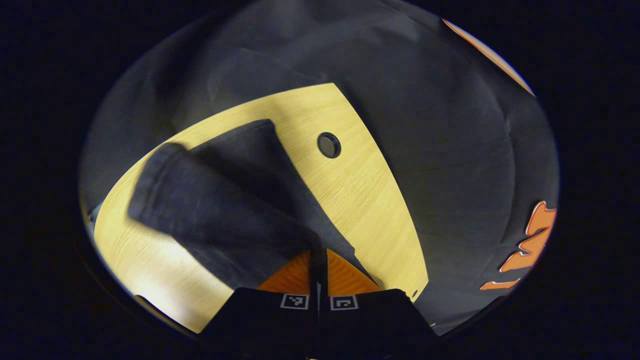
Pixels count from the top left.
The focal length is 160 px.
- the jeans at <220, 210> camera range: 17.8 cm
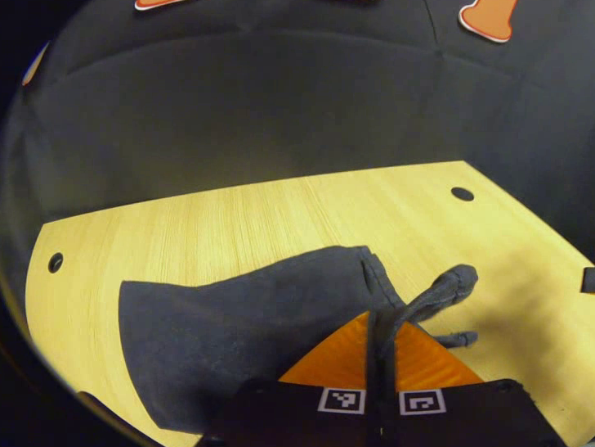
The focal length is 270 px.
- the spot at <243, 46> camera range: 26.9 cm
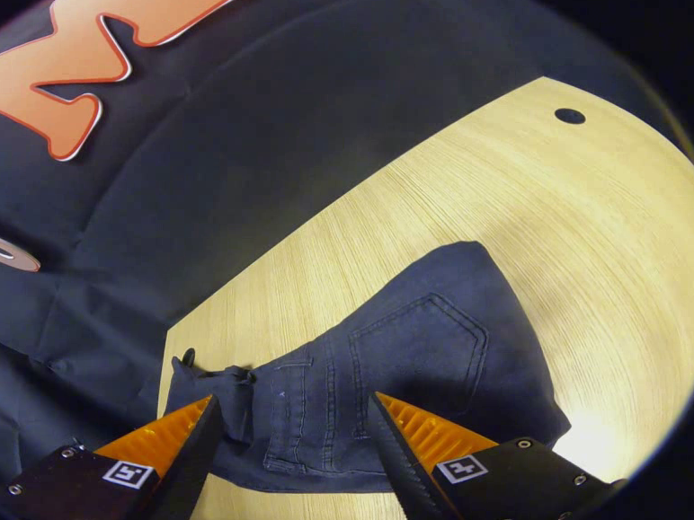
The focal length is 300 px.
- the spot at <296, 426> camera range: 22.6 cm
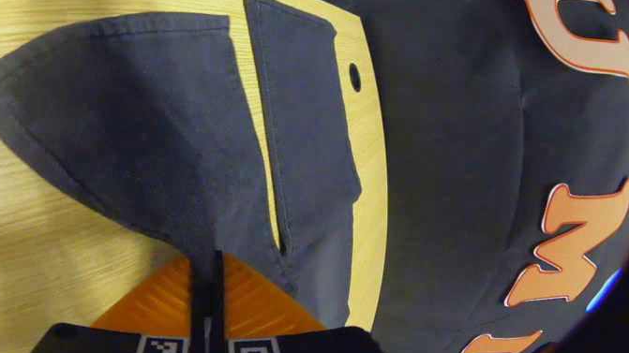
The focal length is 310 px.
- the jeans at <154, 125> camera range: 18.6 cm
